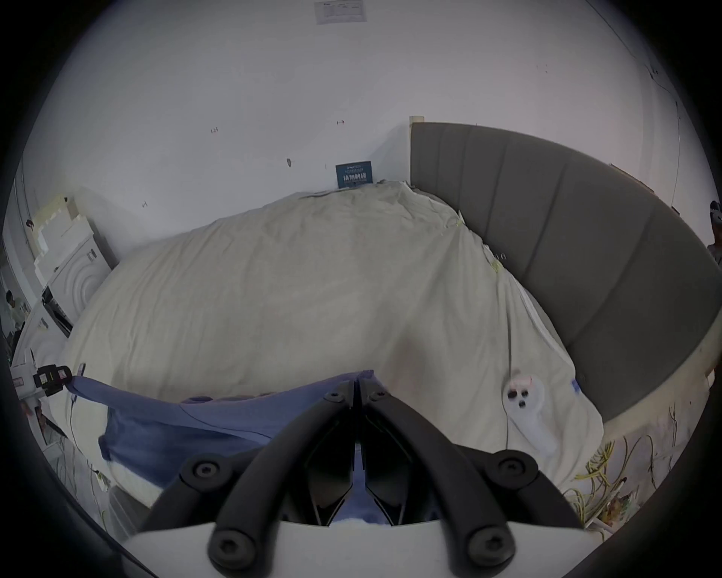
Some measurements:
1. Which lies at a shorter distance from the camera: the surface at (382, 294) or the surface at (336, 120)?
The surface at (382, 294)
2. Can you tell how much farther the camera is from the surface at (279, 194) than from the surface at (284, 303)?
57.1cm
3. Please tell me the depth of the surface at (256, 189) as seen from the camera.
94.2cm
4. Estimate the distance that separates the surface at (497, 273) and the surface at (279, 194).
103.5cm
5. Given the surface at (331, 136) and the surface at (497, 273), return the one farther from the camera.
The surface at (331, 136)
